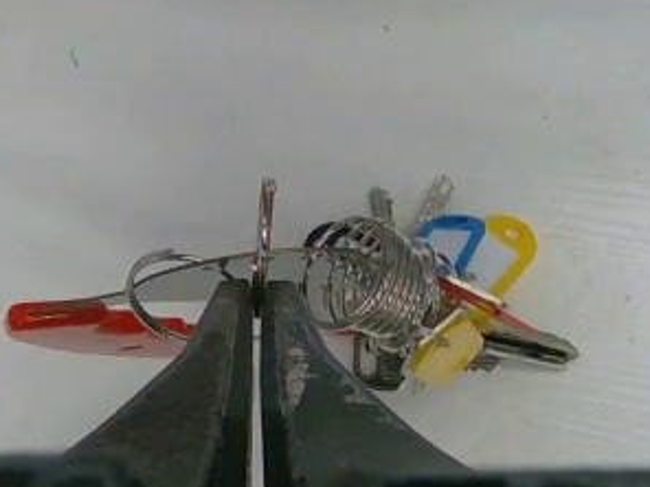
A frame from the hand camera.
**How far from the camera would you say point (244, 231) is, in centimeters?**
Looks like 33.5 centimeters.

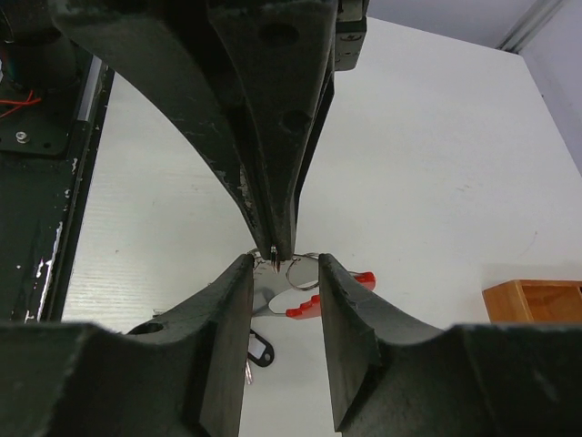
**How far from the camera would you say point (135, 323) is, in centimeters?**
Looks like 29.6 centimeters.

